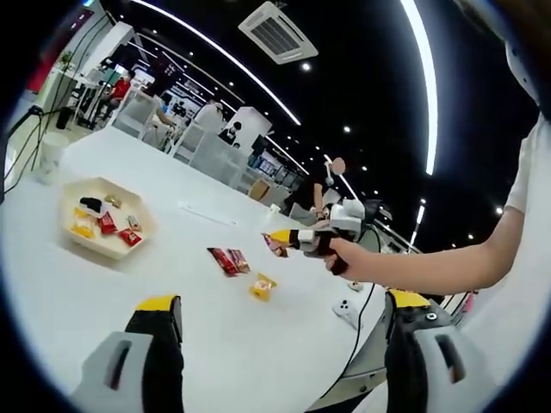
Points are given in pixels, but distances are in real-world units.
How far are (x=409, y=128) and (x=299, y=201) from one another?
8.084 feet

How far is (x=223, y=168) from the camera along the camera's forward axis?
123.0 cm

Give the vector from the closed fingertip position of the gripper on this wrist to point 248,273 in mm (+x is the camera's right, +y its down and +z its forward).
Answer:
(-79, 107, 314)

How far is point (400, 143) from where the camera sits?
284.7 centimetres

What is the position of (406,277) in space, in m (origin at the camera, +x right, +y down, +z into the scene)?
(0.222, 0.117, 0.247)

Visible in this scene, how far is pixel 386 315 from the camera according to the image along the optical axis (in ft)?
0.274

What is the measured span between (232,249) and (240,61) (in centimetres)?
392.2

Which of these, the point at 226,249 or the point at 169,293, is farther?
the point at 226,249

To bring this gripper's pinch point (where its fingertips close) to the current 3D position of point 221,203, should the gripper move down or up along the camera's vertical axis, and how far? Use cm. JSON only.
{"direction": "up", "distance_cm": 8.5}

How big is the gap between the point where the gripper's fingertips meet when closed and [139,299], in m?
0.206

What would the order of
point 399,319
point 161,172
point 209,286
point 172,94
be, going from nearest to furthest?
point 399,319, point 209,286, point 161,172, point 172,94

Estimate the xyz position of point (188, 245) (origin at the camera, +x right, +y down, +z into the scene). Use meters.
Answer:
(-0.207, 0.079, 0.370)

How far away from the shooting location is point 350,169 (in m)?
5.255

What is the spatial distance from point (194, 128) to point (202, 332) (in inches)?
75.00

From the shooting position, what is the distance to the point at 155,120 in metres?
1.905

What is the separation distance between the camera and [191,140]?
1686mm

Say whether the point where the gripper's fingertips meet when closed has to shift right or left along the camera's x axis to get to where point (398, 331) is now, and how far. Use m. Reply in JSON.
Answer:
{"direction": "right", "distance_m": 0.057}

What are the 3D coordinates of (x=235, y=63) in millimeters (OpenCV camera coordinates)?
(-924, -3035, 2727)

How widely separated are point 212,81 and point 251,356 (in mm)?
6515

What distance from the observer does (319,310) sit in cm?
47.3

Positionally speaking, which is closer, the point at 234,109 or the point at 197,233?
the point at 197,233

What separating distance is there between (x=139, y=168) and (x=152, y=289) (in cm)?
50.2

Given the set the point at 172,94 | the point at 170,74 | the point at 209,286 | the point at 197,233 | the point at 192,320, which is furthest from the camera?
the point at 172,94

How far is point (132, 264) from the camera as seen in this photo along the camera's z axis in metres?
0.206

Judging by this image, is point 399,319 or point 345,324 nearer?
point 399,319

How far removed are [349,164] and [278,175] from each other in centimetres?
222.0

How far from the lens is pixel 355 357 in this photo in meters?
0.319
